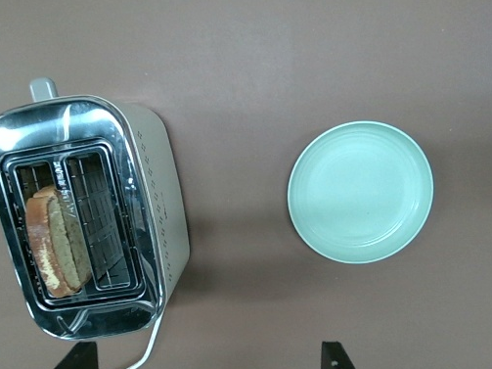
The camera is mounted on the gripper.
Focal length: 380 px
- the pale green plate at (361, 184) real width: 7.8 in
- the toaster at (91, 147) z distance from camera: 14.1 in
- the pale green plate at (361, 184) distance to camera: 21.0 in
